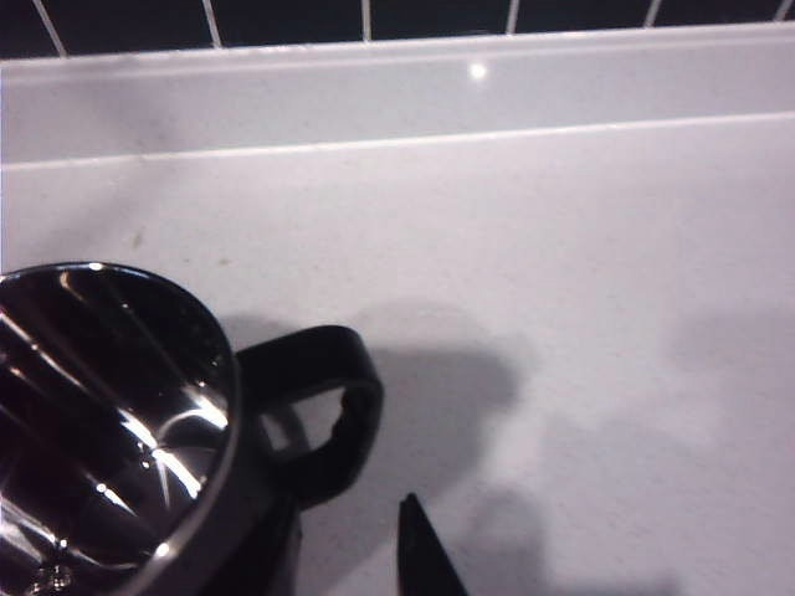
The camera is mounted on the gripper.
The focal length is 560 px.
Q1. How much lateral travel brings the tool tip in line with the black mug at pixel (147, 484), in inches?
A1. 3.0 in to the left

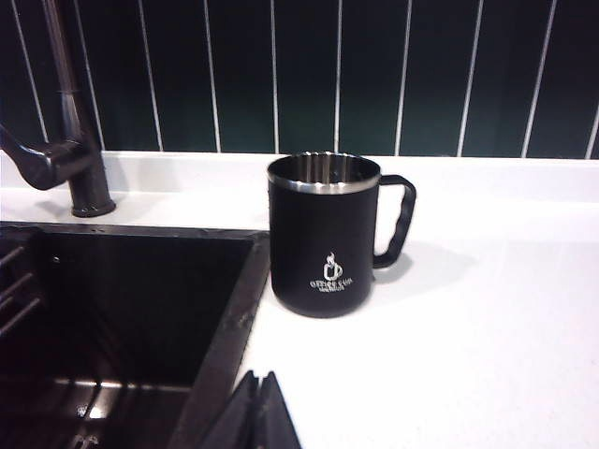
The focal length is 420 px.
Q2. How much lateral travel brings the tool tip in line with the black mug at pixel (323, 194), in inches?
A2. 0.7 in to the right

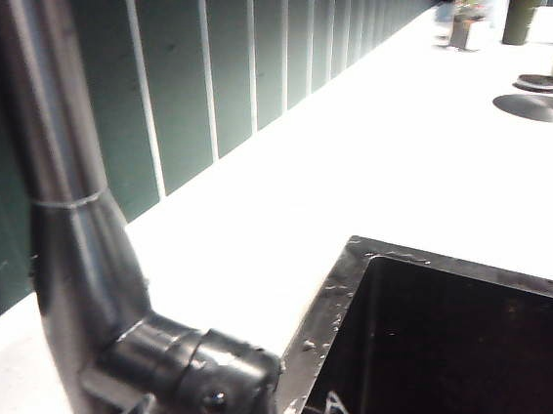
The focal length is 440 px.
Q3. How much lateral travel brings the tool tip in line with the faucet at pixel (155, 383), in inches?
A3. 1.4 in to the left

